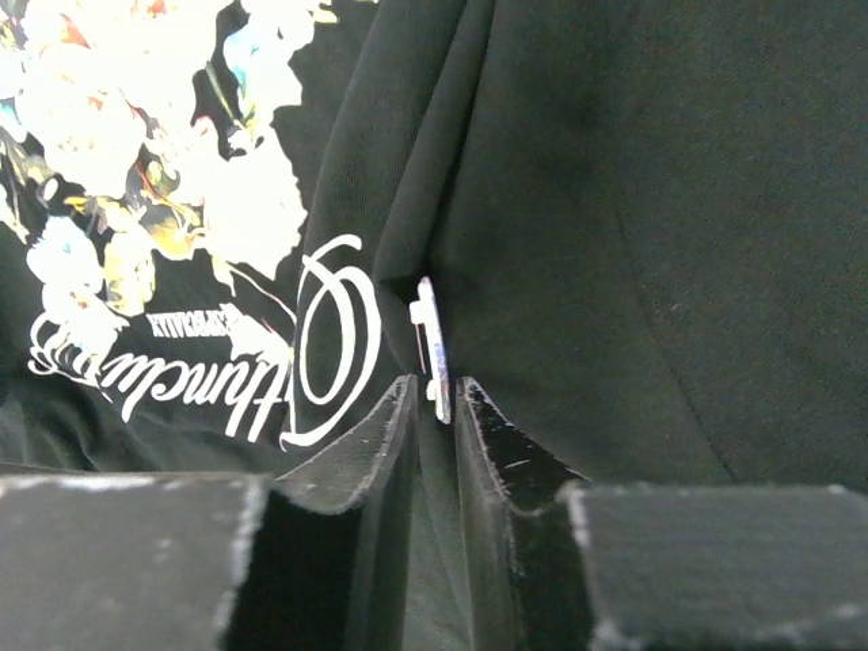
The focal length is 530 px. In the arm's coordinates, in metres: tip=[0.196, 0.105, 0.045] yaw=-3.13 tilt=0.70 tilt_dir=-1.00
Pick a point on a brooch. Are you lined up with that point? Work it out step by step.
Brooch: pixel (434, 346)
Where the gripper would land, going straight down: (445, 380)
Gap right in the image ≈ -0.005 m
Gap up in the image ≈ 0.009 m
Image right, in the arm's axes = (cos(yaw), sin(yaw)) = (cos(-3.13), sin(-3.13)) = (-1.000, -0.012)
Image up, in the arm's axes = (-sin(yaw), cos(yaw)) = (0.012, -1.000)
Move = gap right · image right + gap up · image up = -0.005 · (-1.000, -0.012) + 0.009 · (0.012, -1.000) = (0.005, -0.009) m
New position = tip + move = (0.196, 0.105) + (0.005, -0.009) = (0.201, 0.096) m
Length of the move = √(0.005² + (-0.009)²) = 0.010 m
Lined up (within 0.02 m)? 0.010 < 0.02, so yes
